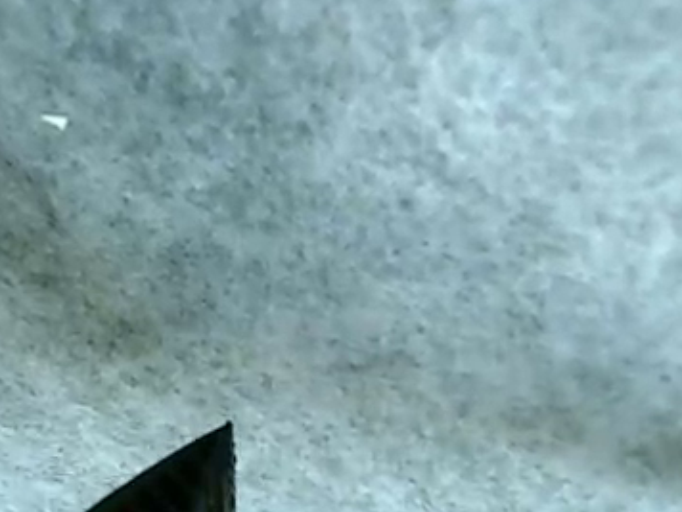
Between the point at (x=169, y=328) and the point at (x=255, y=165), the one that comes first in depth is the point at (x=255, y=165).
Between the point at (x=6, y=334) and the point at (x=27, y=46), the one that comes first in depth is the point at (x=27, y=46).
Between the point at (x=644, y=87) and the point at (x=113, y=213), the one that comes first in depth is the point at (x=644, y=87).
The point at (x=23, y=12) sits 9.3 centimetres from the camera.
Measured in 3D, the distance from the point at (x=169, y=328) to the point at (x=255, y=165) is 3.7 centimetres.
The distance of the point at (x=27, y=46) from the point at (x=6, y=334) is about 6.0 centimetres.
